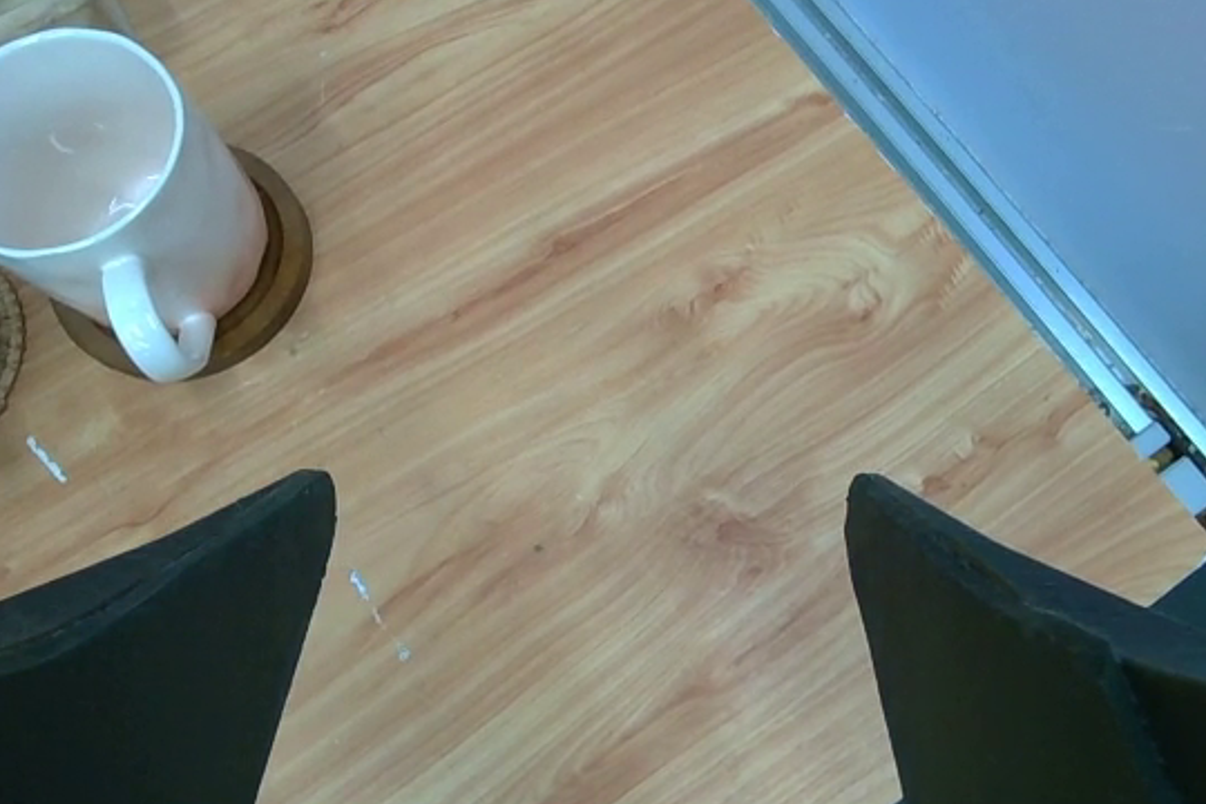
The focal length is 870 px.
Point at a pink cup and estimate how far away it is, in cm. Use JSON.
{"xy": [72, 166], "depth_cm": 33.5}
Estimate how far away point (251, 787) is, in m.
0.119
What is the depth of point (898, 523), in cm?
12.4
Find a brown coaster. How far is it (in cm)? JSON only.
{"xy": [251, 324], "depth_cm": 36.0}
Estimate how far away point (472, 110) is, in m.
0.402
